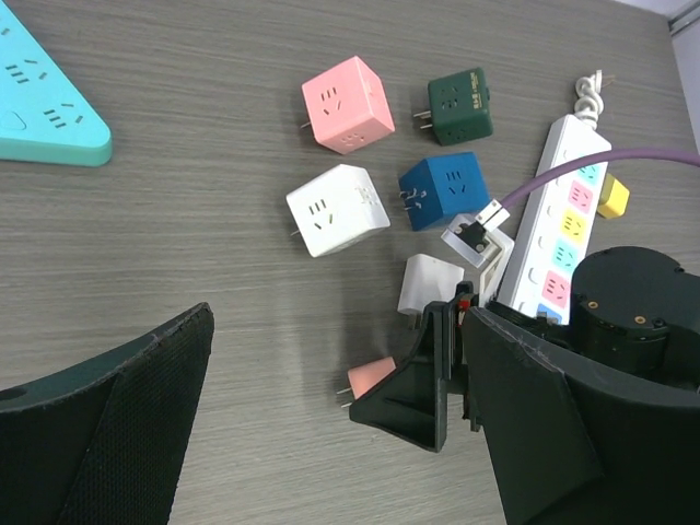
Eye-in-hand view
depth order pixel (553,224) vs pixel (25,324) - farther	pixel (553,224)
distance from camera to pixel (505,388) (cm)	11
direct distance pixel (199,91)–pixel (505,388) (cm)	39
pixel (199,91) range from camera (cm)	40
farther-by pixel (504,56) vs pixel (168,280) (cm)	20
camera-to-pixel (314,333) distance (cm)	39
